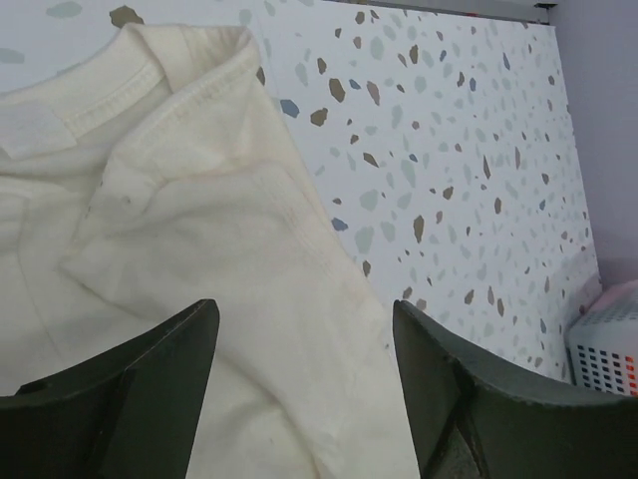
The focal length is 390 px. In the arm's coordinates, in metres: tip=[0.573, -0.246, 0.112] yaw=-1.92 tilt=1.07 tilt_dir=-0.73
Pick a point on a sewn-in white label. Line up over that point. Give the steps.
Sewn-in white label: at (32, 130)
Where the gripper would land: (211, 298)
Offset right in the picture ~ -0.092 m
Offset up in the picture ~ 0.081 m
Picture right, in the arm's axes = (cos(yaw), sin(yaw)) = (cos(-1.92), sin(-1.92)) = (-0.342, -0.940)
Picture up, in the arm's axes = (-sin(yaw), cos(yaw)) = (0.940, -0.342)
Move = offset right * picture right + offset up * picture up = -0.092 * (-0.342, -0.940) + 0.081 * (0.940, -0.342) = (0.108, 0.059) m
Goal = tip + move = (0.573, -0.246) + (0.108, 0.059) = (0.681, -0.187) m
Length of the move = sqrt(0.108**2 + 0.059**2) = 0.123 m
Lined up before moving (within 0.02 m)? 0.123 >= 0.02, so no
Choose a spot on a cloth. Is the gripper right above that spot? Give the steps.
Cloth: at (180, 202)
Where the gripper would land: (211, 298)
Offset right in the picture ~ -0.021 m
Offset up in the picture ~ 0.056 m
Picture right, in the arm's axes = (cos(yaw), sin(yaw)) = (cos(-1.92), sin(-1.92)) = (-0.342, -0.940)
Picture up, in the arm's axes = (-sin(yaw), cos(yaw)) = (0.940, -0.342)
Move = offset right * picture right + offset up * picture up = -0.021 * (-0.342, -0.940) + 0.056 * (0.940, -0.342) = (0.060, 0.001) m
Goal = tip + move = (0.573, -0.246) + (0.060, 0.001) = (0.633, -0.245) m
Length of the move = sqrt(0.060**2 + 0.001**2) = 0.060 m
Lined up (within 0.02 m)? 0.060 >= 0.02, so no
